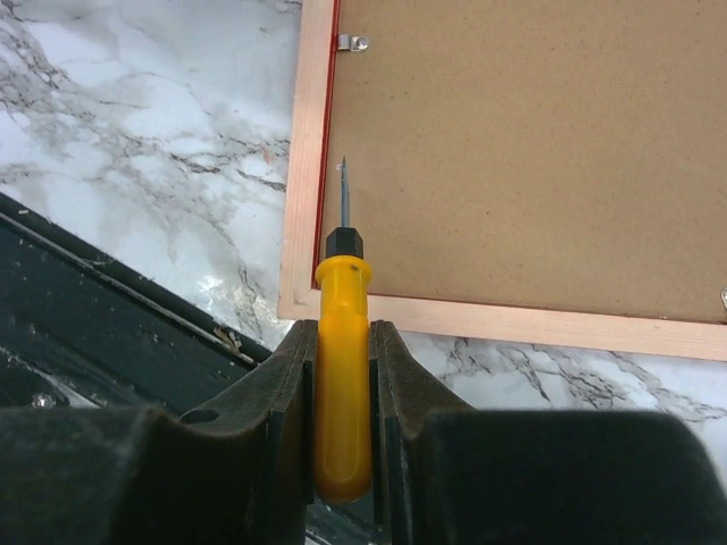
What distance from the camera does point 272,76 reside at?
0.24 meters

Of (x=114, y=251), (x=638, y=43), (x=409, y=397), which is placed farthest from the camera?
(x=114, y=251)

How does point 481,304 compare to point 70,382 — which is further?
point 70,382

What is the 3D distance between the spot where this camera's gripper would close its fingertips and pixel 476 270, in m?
0.09

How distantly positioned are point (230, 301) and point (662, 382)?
21.8 cm

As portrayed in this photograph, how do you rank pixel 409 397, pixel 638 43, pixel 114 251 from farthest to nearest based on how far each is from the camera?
pixel 114 251 > pixel 638 43 > pixel 409 397

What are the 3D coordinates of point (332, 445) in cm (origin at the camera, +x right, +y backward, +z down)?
(-0.8, -10.4, 4.0)

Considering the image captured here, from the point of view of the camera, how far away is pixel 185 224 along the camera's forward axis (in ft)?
0.80

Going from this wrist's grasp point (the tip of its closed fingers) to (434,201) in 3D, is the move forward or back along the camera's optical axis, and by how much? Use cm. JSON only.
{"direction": "forward", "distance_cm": 6.4}

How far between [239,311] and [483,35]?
7.27 inches

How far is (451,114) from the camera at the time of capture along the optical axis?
0.698ft

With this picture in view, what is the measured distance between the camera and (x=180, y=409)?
243mm

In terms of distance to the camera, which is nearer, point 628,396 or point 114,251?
point 628,396

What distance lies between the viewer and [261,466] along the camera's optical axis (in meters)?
0.07

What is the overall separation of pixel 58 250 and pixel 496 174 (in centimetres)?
24.7

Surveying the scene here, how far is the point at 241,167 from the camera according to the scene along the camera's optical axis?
0.785 ft

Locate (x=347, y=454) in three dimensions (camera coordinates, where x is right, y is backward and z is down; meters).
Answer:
(-0.005, -0.102, 0.041)

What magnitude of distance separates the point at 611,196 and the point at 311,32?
161 mm

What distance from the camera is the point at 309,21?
21.5 cm

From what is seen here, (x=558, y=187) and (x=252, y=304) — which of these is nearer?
(x=558, y=187)

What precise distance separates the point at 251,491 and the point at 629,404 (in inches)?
8.06

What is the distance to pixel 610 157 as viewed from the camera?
0.20 meters

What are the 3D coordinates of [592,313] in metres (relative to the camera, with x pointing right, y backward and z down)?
(0.103, -0.201, 0.018)

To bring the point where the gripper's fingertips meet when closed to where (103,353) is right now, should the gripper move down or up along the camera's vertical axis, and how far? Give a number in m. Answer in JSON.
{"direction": "down", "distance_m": 0.025}

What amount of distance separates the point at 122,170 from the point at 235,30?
0.330 ft

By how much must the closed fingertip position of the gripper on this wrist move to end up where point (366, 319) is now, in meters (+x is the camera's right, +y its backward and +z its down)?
(0.006, 0.015, -0.006)

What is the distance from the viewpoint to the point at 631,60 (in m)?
0.20
